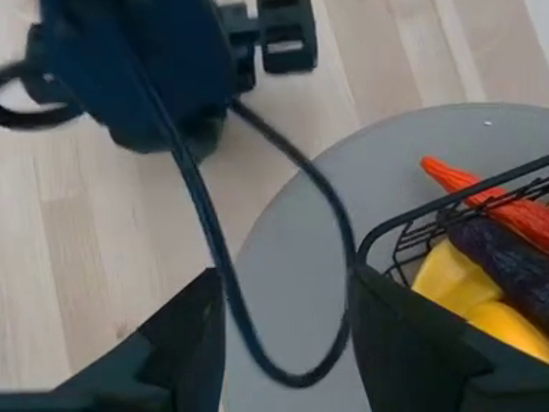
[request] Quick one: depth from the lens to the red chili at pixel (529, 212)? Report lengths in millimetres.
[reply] About 288 millimetres from the camera.
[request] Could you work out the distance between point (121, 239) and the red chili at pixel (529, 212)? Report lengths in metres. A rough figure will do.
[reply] I'd say 0.29 metres.
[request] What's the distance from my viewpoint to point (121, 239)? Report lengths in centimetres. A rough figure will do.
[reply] Somewhere near 38 centimetres.
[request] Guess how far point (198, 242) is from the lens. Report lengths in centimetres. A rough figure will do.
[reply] About 37 centimetres.
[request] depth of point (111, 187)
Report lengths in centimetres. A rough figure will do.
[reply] I'd estimate 39 centimetres.
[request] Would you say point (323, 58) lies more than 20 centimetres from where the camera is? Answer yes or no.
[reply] yes
